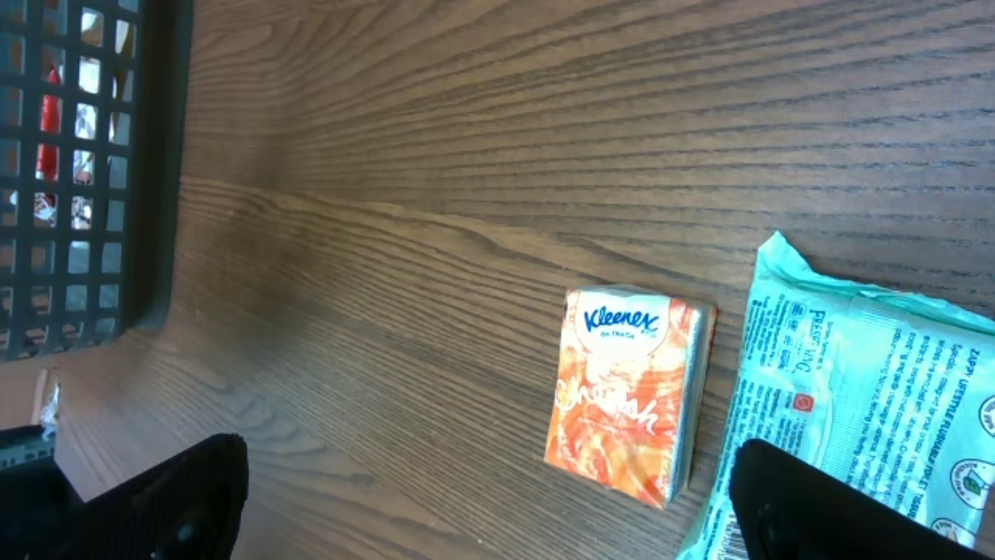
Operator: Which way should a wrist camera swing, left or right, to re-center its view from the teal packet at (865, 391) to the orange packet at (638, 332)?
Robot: Left
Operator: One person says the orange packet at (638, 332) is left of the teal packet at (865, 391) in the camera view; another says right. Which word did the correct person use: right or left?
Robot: Left
